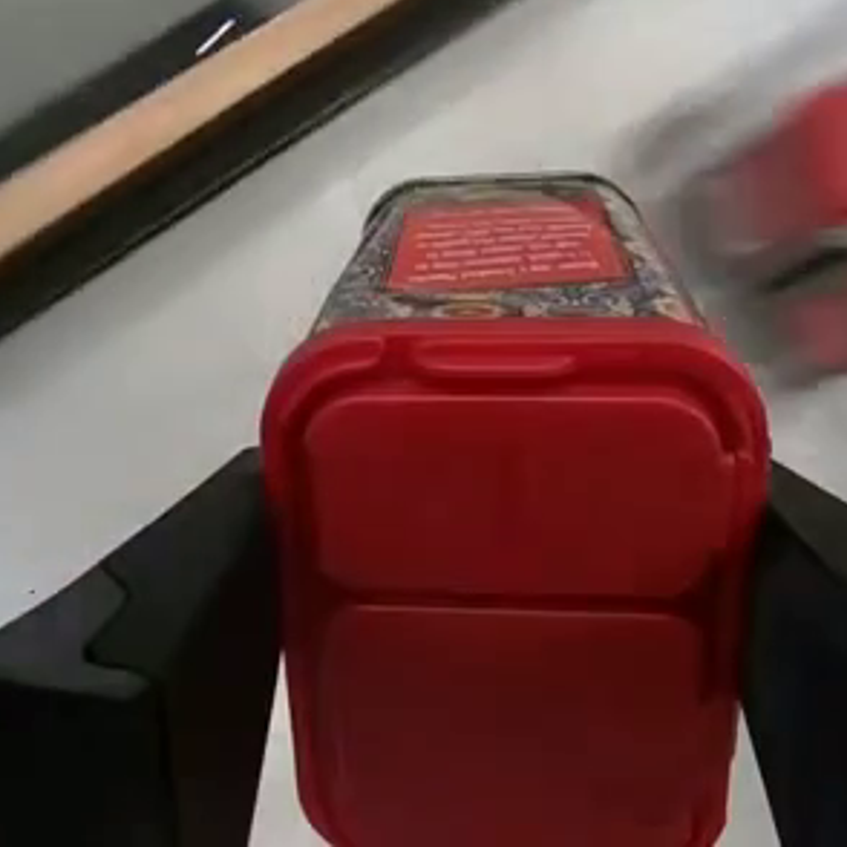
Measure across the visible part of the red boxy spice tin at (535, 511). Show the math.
Real size: about 4.6 cm
Edges: (269, 511), (762, 511)
Size in the image = 762 - 269 = 493 px
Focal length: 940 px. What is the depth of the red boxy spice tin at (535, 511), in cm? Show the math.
Depth = focal length * real size / size in the image = 940 * 4.6 / 493 = 8.8 cm
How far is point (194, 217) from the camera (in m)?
0.334
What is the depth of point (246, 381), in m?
0.329
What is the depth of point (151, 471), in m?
0.317
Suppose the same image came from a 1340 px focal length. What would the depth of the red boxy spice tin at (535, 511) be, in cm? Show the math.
Depth = focal length * real size / size in the image = 1340 * 4.6 / 493 = 12.5 cm
